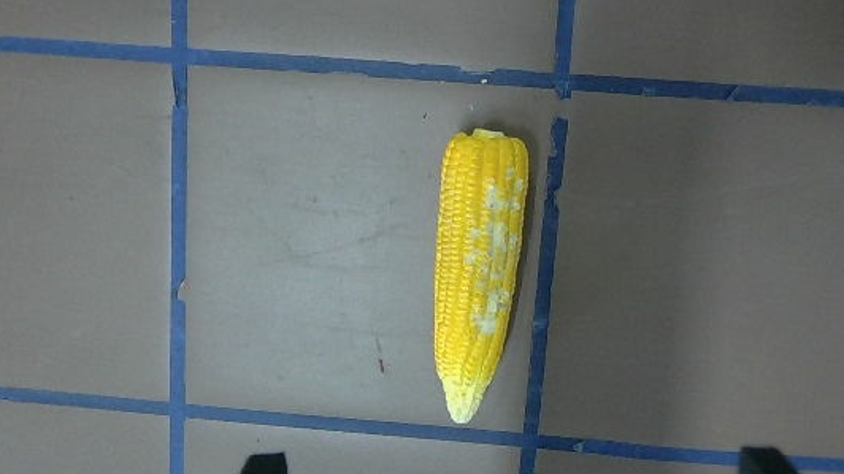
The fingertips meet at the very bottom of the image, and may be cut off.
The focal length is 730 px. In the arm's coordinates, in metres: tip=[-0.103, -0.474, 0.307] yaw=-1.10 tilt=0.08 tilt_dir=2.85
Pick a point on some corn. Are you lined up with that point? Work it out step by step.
Corn: at (478, 297)
Spot straight below the gripper: (498, 226)
Gap right in the image ≈ -0.011 m
Gap up in the image ≈ -0.043 m
Image right, in the arm's axes = (cos(yaw), sin(yaw)) = (cos(-1.10), sin(-1.10)) = (0.454, -0.891)
Image up, in the arm's axes = (-sin(yaw), cos(yaw)) = (0.891, 0.454)
Move = gap right × image right + gap up × image up = -0.011 × (0.454, -0.891) + (-0.043) × (0.891, 0.454) = (-0.043, -0.010) m
New position = tip + move = (-0.103, -0.474) + (-0.043, -0.010) = (-0.146, -0.484) m
Distance to move = √((-0.043)² + (-0.010)²) = 0.044 m
Lined up (within 0.02 m)? 0.044 ≥ 0.02, so no
